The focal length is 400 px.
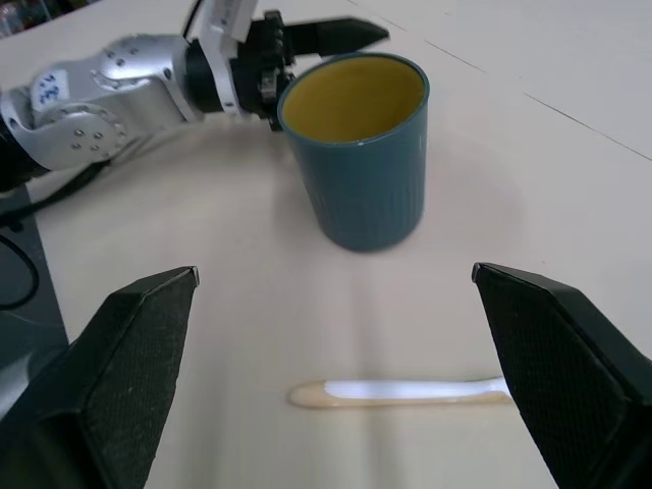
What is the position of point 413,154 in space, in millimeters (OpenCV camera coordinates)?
(49, -48, 213)

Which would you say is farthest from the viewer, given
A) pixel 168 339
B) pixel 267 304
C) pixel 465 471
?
pixel 267 304

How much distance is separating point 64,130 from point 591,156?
36.9 centimetres

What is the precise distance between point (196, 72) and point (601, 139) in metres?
0.294

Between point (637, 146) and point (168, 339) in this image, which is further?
point (637, 146)

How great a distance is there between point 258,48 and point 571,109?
24.7 centimetres

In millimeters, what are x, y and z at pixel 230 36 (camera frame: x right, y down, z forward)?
(-56, -129, 248)

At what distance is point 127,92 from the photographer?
26.2 cm

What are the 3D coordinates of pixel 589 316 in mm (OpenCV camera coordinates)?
(47, 13, 69)

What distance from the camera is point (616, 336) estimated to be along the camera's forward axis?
6.5 cm

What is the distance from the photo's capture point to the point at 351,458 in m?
0.198

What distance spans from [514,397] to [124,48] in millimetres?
301

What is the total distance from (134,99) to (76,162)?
0.068 metres

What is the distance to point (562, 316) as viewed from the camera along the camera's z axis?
0.229 feet

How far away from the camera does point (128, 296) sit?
0.076 metres

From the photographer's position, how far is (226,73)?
0.257m

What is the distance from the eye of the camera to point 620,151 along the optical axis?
11.14 inches

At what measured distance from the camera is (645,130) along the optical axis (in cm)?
28.9

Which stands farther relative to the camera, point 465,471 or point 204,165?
point 204,165

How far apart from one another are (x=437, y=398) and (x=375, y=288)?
0.241ft

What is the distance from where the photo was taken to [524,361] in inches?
3.17

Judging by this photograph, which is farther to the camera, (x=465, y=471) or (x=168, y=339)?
(x=465, y=471)

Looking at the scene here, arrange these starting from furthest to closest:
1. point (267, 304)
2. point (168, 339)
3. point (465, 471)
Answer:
point (267, 304) → point (465, 471) → point (168, 339)
